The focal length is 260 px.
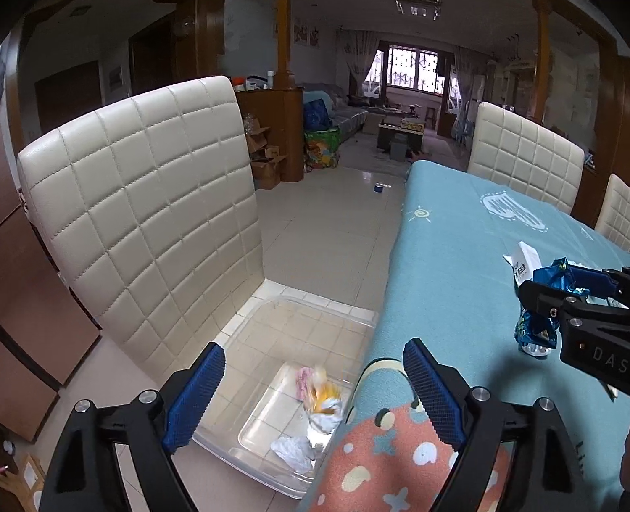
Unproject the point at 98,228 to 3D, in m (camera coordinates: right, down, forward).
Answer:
(-0.271, -0.041, 0.239)

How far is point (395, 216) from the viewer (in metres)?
1.842

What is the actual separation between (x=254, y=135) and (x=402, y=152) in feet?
6.013

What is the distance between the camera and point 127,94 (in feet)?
7.003

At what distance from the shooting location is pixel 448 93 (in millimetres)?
4122

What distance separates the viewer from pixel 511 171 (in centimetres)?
54.9

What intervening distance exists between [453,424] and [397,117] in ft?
15.933

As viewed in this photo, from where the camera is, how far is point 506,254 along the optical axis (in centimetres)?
27.9

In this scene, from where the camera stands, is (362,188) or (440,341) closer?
(440,341)

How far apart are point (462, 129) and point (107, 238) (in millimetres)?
5706

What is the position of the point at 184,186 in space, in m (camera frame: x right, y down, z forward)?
(-0.206, -0.114, 0.363)

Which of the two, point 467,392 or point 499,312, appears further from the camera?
point 499,312

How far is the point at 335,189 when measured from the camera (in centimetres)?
216.6

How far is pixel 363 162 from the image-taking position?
9.093ft

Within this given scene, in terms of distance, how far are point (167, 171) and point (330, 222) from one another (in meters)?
1.465

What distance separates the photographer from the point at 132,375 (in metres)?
0.836

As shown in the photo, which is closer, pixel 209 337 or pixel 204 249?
pixel 204 249

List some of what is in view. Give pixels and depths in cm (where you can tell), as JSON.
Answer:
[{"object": "white crumpled tissue", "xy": [293, 449], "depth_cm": 32.7}, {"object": "pink scrap", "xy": [302, 380], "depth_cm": 43.5}, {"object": "yellow wrapper", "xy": [322, 397], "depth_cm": 40.8}, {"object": "cream quilted chair", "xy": [145, 223], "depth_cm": 31.3}, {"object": "clear plastic bin", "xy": [272, 324]}, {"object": "blue wrapper", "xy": [537, 328]}]
